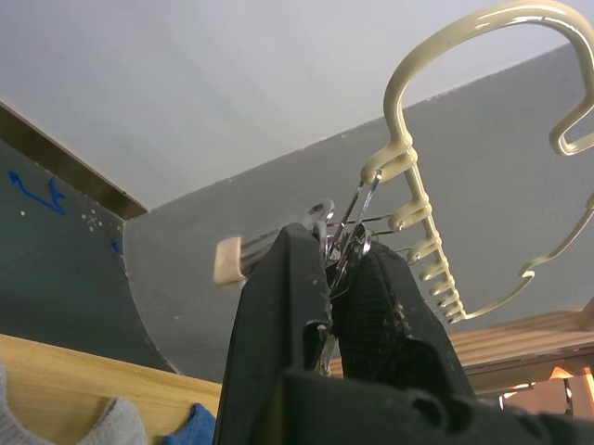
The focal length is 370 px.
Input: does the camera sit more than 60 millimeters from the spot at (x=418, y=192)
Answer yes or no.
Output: yes
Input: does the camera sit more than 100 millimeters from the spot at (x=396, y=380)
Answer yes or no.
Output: no
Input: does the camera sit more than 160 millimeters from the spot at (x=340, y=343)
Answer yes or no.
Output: no
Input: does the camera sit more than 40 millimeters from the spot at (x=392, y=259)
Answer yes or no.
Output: yes
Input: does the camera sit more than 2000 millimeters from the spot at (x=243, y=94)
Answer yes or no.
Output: no
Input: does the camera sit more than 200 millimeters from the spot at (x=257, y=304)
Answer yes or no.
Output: no
